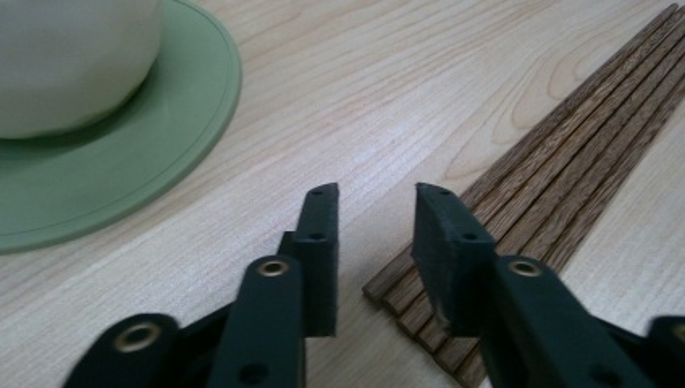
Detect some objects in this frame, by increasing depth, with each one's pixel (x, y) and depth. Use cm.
- white ceramic bowl: [65, 65], 10.7 cm
- green plate: [65, 188], 13.2 cm

